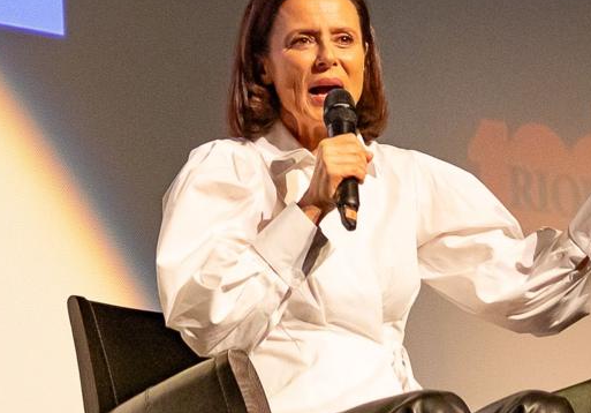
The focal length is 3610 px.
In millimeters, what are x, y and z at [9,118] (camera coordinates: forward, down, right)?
(6379, -156, -505)

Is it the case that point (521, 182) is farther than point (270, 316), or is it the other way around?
point (521, 182)

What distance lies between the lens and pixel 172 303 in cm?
522

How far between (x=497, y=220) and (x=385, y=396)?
0.82 metres

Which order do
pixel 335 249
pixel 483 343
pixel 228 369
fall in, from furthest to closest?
1. pixel 483 343
2. pixel 335 249
3. pixel 228 369

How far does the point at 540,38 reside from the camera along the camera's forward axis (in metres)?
8.02

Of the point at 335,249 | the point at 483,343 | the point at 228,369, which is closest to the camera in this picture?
the point at 228,369

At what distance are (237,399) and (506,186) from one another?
3.01 metres

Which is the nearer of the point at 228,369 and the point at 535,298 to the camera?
the point at 228,369

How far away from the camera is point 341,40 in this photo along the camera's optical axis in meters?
5.97

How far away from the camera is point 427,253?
243 inches

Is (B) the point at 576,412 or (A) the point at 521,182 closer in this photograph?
(B) the point at 576,412

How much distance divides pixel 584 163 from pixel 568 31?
306 millimetres

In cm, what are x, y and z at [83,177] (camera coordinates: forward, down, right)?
(654, -5, -38)

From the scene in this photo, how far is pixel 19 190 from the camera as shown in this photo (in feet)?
20.9

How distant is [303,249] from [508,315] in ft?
2.84

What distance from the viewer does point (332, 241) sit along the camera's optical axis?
5696 millimetres

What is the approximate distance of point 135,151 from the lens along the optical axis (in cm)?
674

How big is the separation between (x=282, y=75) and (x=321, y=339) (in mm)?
613

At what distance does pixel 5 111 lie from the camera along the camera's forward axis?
6.37 m

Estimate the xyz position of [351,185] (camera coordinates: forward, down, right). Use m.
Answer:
(5.13, -0.03, 0.08)

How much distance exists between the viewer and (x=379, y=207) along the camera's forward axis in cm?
595

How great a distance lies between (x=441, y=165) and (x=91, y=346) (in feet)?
3.42
